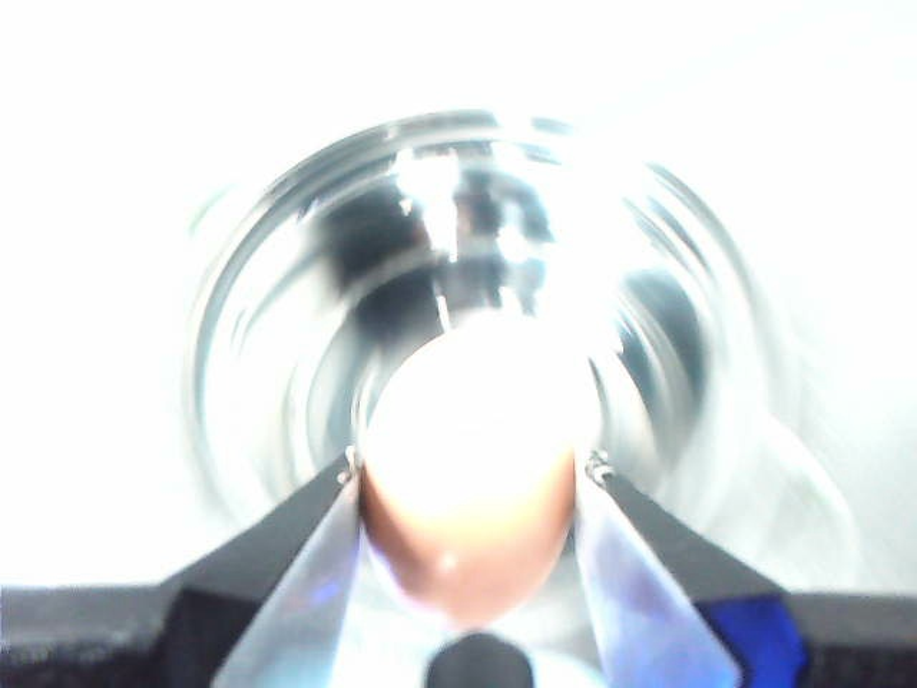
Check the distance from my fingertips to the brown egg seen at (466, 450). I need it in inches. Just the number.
0.6
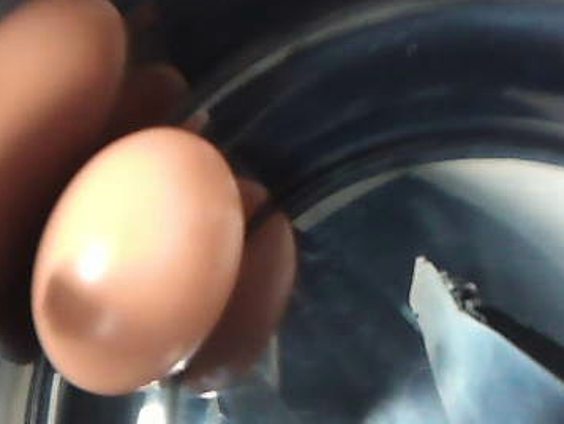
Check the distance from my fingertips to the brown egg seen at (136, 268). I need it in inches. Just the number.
0.7
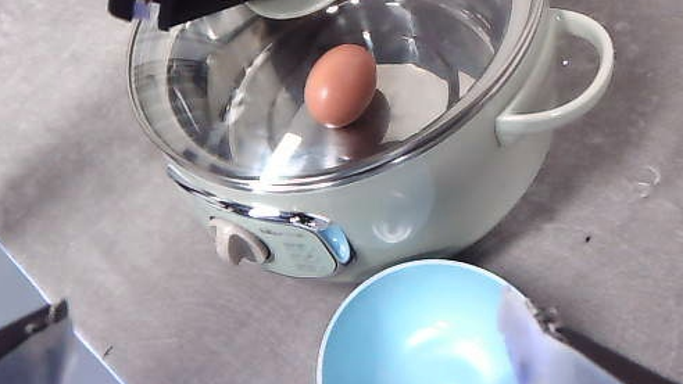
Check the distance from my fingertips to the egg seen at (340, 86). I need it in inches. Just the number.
11.8
